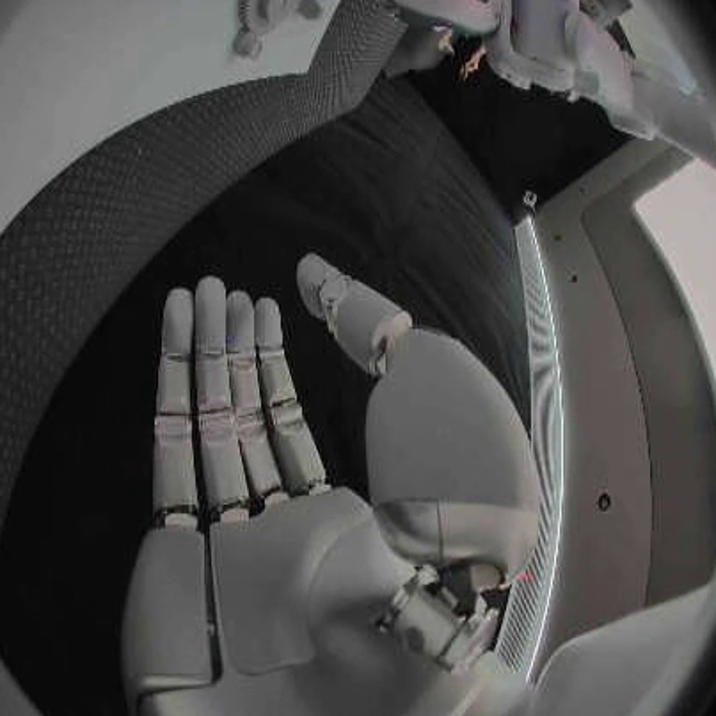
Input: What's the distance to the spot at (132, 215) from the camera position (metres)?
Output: roughly 0.137 m
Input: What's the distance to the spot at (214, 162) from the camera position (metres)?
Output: roughly 0.211 m
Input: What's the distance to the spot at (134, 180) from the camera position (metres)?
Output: roughly 0.117 m
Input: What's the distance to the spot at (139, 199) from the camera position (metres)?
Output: roughly 0.135 m
